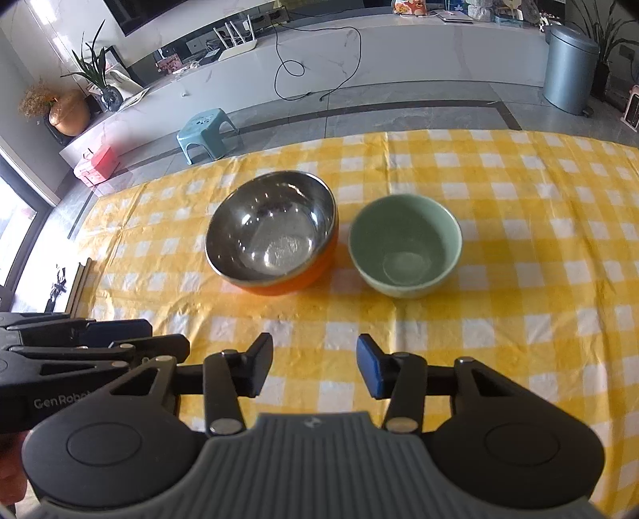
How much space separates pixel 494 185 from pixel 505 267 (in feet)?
0.36

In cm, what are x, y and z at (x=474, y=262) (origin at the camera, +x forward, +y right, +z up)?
(25.9, 15.3, 0.6)

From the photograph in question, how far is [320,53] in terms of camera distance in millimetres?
1047

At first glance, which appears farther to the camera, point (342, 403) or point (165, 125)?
point (165, 125)

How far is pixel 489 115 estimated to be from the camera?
90.8 centimetres

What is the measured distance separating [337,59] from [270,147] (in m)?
0.51

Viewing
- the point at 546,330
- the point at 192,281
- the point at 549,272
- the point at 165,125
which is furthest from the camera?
the point at 165,125

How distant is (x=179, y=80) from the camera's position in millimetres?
1160

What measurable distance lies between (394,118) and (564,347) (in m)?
1.04

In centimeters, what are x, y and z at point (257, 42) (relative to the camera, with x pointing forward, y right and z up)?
(107.6, -26.6, 105.0)

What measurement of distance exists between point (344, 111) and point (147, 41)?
4.081 ft

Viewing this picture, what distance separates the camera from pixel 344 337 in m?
0.26

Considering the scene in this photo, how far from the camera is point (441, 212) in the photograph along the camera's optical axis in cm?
23.9

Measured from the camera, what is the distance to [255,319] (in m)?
0.29

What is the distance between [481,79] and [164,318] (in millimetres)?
1499

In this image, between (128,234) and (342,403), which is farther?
(128,234)

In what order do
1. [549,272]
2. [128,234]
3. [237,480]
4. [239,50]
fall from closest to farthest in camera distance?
[237,480], [549,272], [128,234], [239,50]

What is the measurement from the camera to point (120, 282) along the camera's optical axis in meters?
0.38

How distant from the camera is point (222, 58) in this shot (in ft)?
3.59

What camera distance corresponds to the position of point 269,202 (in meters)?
0.29

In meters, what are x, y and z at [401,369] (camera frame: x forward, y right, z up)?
(0.085, 0.026, -0.031)

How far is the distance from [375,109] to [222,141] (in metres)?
0.64
